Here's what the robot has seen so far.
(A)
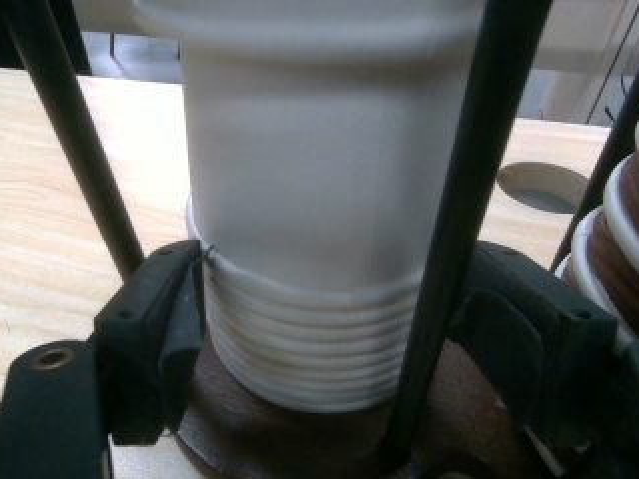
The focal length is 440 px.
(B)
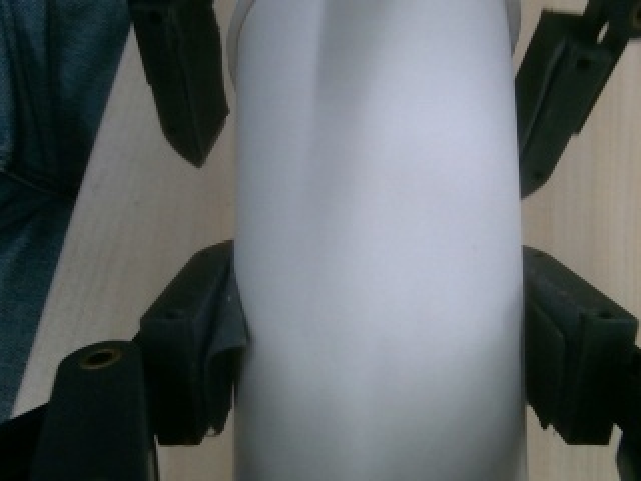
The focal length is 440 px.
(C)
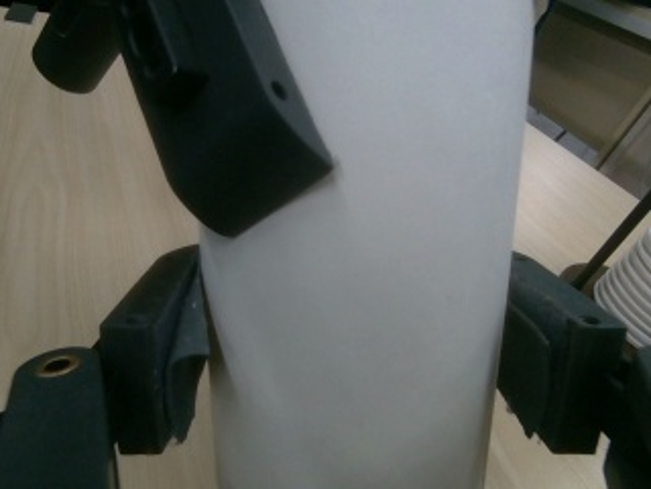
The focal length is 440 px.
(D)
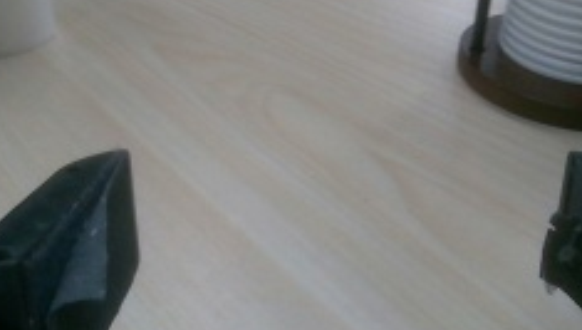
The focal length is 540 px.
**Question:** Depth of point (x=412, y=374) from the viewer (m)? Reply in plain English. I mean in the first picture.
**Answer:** Around 0.085 m.

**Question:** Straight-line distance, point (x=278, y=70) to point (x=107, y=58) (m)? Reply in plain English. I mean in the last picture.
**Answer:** I get 0.098 m.

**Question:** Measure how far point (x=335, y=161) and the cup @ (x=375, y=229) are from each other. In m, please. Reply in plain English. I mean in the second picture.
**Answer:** Around 0.012 m.

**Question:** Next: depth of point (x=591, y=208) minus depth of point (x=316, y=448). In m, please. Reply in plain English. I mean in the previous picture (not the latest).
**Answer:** Roughly 0.344 m farther from the camera.

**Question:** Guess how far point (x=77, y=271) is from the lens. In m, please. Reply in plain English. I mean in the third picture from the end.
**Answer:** That's 0.154 m.

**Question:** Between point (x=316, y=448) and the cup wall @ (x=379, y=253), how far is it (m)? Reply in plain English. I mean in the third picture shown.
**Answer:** About 0.033 m apart.

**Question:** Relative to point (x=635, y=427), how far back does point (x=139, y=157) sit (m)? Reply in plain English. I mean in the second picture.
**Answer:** The gap is 0.104 m.

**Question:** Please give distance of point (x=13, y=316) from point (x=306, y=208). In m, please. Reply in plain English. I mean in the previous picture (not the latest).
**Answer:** Close to 0.166 m.

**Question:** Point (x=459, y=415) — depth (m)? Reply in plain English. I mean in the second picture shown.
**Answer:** I'd say 0.066 m.

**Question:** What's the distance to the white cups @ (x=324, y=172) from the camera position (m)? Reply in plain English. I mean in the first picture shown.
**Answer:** Looks like 0.066 m.

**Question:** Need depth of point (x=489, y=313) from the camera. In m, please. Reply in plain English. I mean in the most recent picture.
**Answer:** Roughly 0.169 m.

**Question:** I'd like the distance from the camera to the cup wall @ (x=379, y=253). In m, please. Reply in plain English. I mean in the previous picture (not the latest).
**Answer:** Its depth is about 0.064 m.

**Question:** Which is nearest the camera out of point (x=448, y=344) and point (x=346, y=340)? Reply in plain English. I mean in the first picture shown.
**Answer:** It looks like point (x=346, y=340) is nearer.

